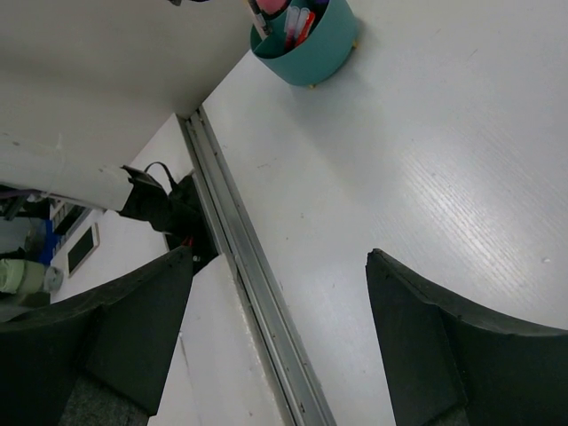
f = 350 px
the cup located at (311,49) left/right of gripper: Right.
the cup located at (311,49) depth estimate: 47.2 cm.
